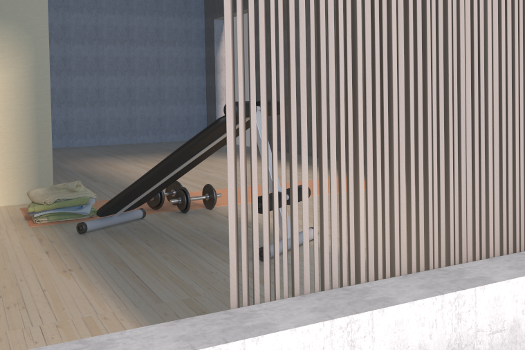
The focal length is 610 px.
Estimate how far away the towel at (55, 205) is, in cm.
399.2
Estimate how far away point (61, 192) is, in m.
3.954
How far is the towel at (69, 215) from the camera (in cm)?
403.7
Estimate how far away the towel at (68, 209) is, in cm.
401.3
